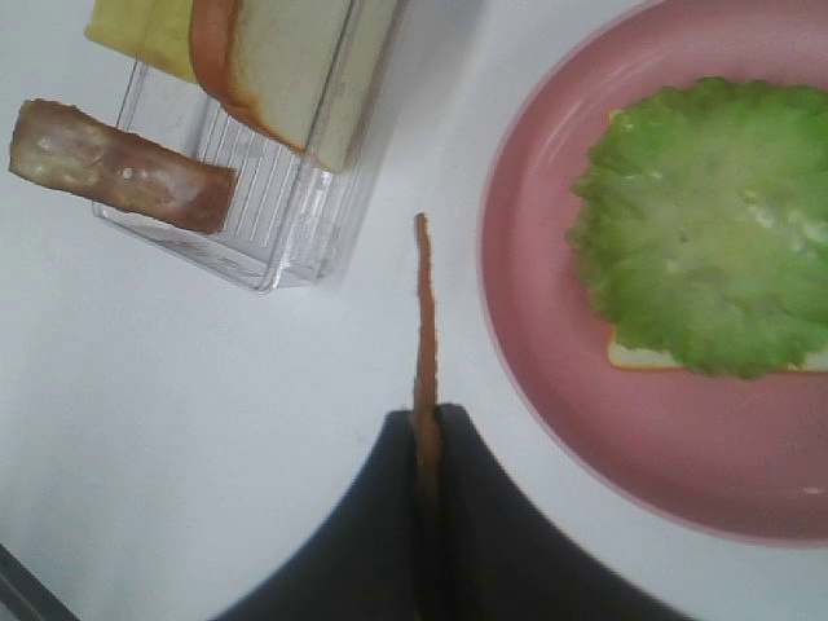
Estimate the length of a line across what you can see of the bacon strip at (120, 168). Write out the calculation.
True size ≈ 4.2 cm
Endpoints: (109, 205), (132, 133)
Size in the image = √((132 − 109)² + (205 − 133)²) = 76 px
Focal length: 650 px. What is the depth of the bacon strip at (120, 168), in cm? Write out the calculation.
Depth = focal length × true size / size in the image = 650 × 4.2 / 76 = 35.9 cm
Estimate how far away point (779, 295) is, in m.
0.23
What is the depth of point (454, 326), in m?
0.32
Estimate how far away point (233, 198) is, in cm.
38.8
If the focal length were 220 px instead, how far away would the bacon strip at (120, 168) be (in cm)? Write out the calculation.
Depth = focal length × true size / size in the image = 220 × 4.2 / 76 = 12.2 cm
